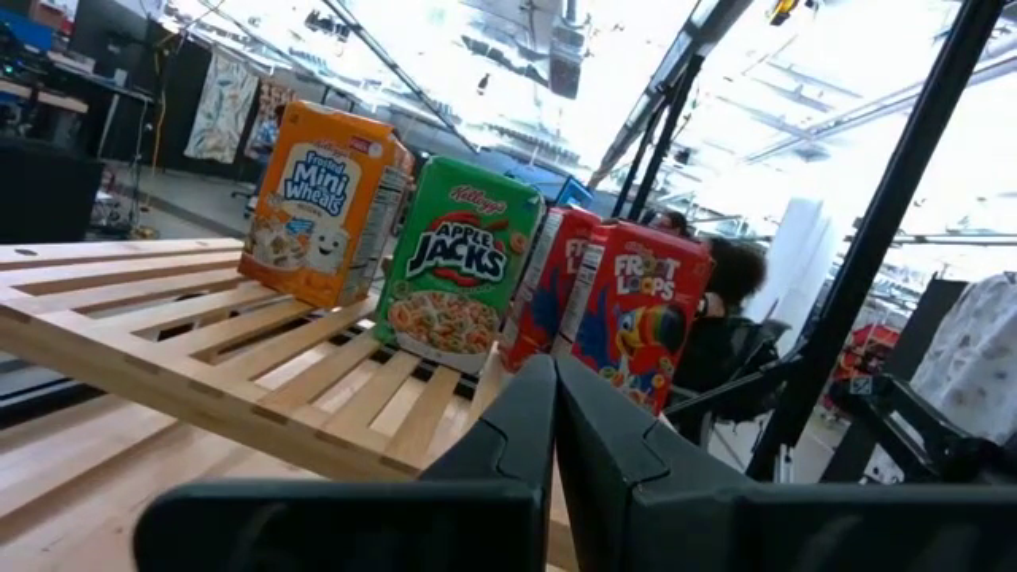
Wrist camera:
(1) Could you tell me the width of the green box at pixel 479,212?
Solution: 7.7 cm.
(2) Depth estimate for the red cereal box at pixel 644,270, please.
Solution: 32.9 cm.
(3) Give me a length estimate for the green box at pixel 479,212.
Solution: 12.1 cm.
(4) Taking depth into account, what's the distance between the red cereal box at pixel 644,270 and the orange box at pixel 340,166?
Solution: 20.9 cm.
